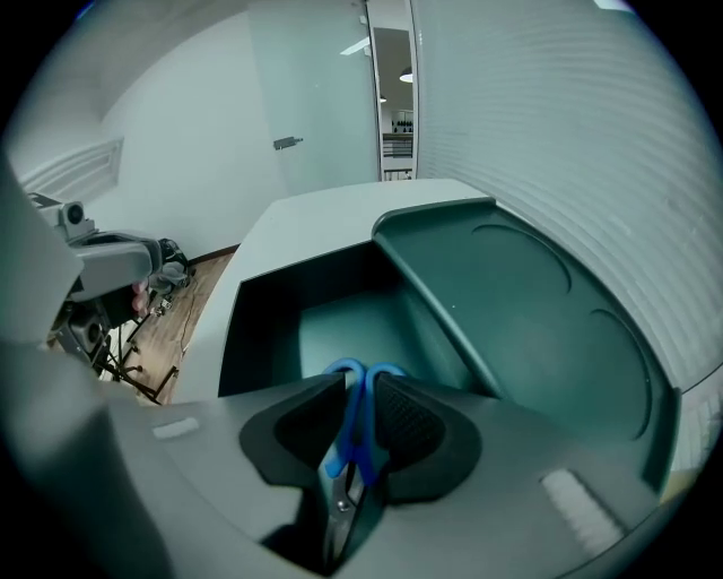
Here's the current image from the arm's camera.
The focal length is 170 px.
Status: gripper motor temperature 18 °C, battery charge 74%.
So is the open dark green box @ 271,307 further from the camera than 29 centimetres, would you say?
No
How far is the point at 501,215 from me, looking through this camera? No need to be exact. Say it as you would aloud.
Fourteen centimetres
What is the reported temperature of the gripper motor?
The gripper motor temperature is 18 °C.
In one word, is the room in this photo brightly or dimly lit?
Brightly
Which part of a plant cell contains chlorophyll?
The chloroplast
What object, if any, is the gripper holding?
Scissors with blue handles
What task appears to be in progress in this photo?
Moving scissors into or out of a box
What depth would a depth sensor at the camera report for the point at 319,245? No need to be exact. Say it as you would aloud.
Twenty-six centimetres
